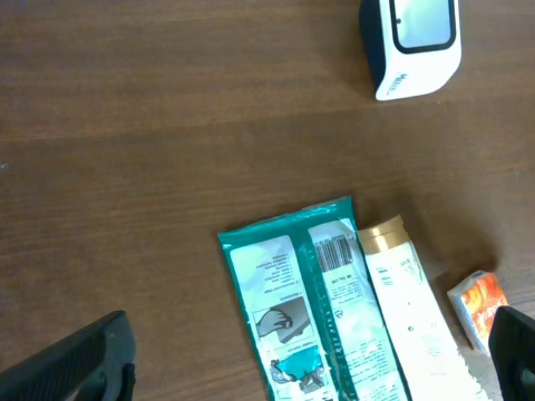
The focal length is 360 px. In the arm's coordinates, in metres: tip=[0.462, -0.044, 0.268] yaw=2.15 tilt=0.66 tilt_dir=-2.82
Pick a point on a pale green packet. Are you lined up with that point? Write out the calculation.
Pale green packet: pixel (319, 339)
Going straight down, the gripper lands at: (259, 284)
Error right in the image ~ 0.060 m
Error up in the image ~ -0.052 m
Image right, in the arm's axes = (cos(yaw), sin(yaw)) = (cos(2.15), sin(2.15)) = (-0.547, 0.837)
Image up, in the arm's axes = (-sin(yaw), cos(yaw)) = (-0.837, -0.547)
Move = error right * image right + error up * image up = 0.060 * (-0.547, 0.837) + (-0.052) * (-0.837, -0.547) = (0.011, 0.079) m
Target = tip + move = (0.462, -0.044) + (0.011, 0.079) = (0.473, 0.035) m
Distance to move = sqrt(0.011**2 + 0.079**2) = 0.080 m
Lined up (within 0.02 m)? 0.080 >= 0.02, so no
